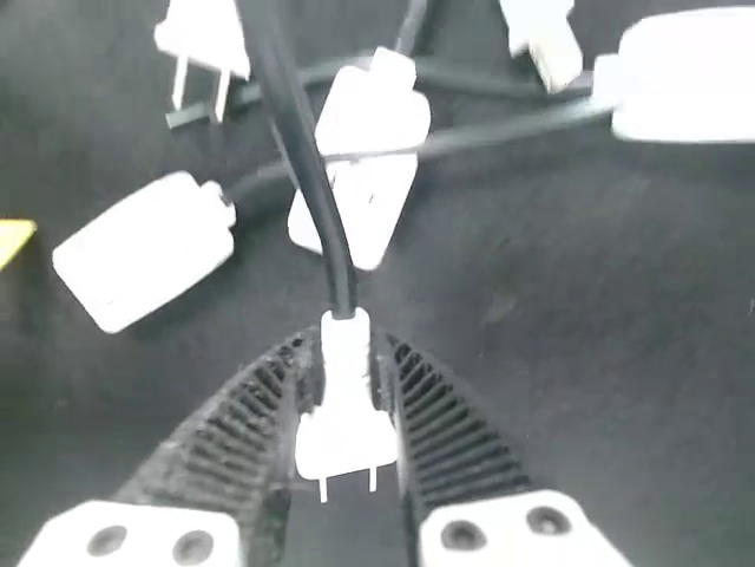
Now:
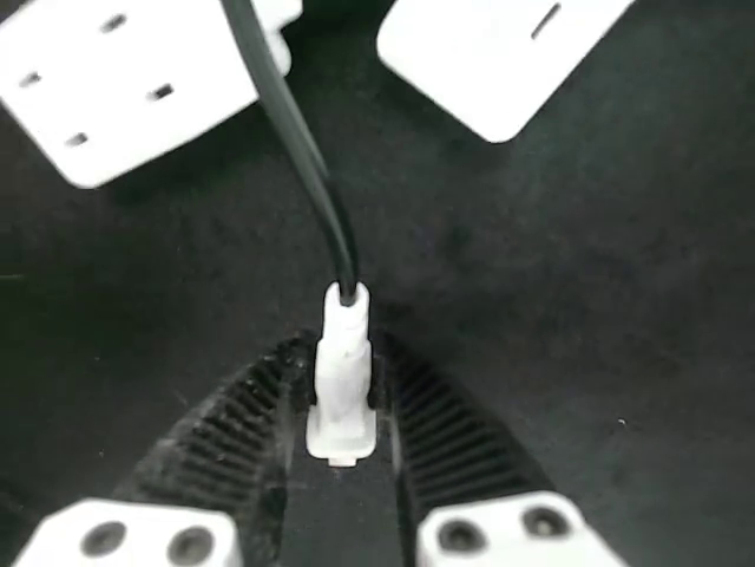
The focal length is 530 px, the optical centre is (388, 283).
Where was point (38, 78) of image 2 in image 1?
[87, 266]
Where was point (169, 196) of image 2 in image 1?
[170, 330]
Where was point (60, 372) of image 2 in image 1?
[94, 482]
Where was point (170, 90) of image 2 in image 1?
[167, 261]
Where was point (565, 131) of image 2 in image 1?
[416, 250]
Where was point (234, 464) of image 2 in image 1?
on the gripper
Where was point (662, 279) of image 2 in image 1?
[513, 336]
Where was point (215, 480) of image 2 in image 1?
on the gripper
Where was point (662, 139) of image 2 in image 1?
[477, 246]
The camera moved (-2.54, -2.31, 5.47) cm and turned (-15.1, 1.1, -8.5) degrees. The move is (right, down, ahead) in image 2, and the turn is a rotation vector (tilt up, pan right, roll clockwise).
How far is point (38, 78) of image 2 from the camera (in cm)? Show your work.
In image 1: (87, 266)
Lens distortion: small
Corrected for the turn = (87, 266) rotated by (15.1, -1.1, 8.5) degrees = (73, 72)
Shift in x = 73 − 38 = 35 px
Pixels from centre = 73 − 388 = -315 px
Depth = (focal length × move right − pixels from centre × move ahead) / shift = (530 × (-2.54) − (-315) × 5.47) / 35 = (-1346.2 − (-1723.05)) / 35 = 376.85 / 35 = 10.8 cm
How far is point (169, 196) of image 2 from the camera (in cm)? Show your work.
In image 1: (170, 330)
Lens distortion: small
Corrected for the turn = (170, 330) rotated by (15.1, -1.1, 8.5) degrees = (159, 155)
Shift in y = 155 − 196 = -41 px
Pixels from centre = 155 − 283 = -128 px
Depth = (focal length × move down − pixels from centre × move ahead) / shift = (530 × (-2.31) − (-128) × 5.47) / (-41) = (-1224.3 − (-700.16)) / (-41) = -524.14 / (-41) = 12.8 cm
